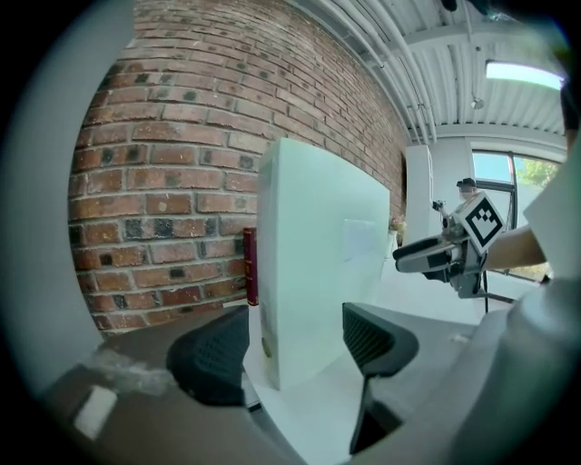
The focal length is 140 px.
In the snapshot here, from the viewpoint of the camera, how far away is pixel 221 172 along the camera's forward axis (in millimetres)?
308

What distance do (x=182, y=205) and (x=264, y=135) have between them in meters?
0.303

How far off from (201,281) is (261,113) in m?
0.520

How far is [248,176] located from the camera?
0.352m

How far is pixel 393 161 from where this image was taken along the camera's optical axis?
41.03 inches

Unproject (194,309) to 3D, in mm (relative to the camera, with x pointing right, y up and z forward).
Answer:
(-276, -204, 304)

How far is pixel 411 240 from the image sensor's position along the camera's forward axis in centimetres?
122.1

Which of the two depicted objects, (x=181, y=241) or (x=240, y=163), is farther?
(x=240, y=163)

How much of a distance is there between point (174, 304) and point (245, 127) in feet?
1.718

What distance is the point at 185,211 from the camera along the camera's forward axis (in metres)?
0.274

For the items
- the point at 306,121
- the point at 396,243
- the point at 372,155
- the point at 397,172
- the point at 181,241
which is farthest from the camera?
the point at 397,172

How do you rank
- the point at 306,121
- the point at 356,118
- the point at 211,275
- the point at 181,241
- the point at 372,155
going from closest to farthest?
the point at 181,241 < the point at 211,275 < the point at 306,121 < the point at 356,118 < the point at 372,155

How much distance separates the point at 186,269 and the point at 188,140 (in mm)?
321

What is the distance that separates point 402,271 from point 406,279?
0.548 metres

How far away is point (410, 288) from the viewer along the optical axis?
46.3 cm

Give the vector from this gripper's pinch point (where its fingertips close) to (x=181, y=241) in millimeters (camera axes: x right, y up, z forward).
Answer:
(-281, 41, 166)

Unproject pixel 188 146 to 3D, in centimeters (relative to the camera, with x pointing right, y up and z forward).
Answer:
(-25.5, 21.6, 24.7)

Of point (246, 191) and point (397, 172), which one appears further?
point (397, 172)

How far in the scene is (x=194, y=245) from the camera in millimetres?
297

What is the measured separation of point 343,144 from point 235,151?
1.697 feet

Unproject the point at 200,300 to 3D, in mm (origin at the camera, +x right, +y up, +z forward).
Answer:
(-259, -178, 314)

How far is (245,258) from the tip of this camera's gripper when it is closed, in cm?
27.7

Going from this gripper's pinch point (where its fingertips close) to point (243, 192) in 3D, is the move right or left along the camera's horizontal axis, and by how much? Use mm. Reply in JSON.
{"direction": "left", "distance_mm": 146}

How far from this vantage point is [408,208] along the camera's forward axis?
1.224 m

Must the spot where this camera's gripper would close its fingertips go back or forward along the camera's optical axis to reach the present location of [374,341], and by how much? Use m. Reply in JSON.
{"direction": "back", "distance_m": 0.059}

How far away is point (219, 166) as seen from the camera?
0.991ft

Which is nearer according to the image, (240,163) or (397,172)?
(240,163)
